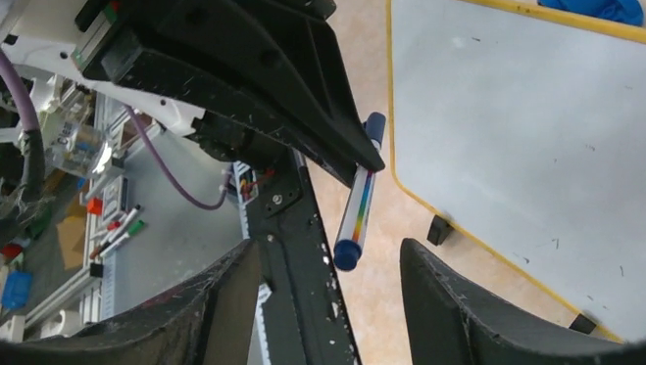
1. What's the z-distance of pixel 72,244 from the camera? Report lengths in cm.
~313.7 centimeters.
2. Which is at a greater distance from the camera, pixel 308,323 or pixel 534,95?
Pixel 308,323.
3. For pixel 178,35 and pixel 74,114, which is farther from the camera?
Pixel 74,114.
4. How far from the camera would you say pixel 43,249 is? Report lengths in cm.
~350.2 centimeters.
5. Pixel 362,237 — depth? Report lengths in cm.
~16.1 centimeters.
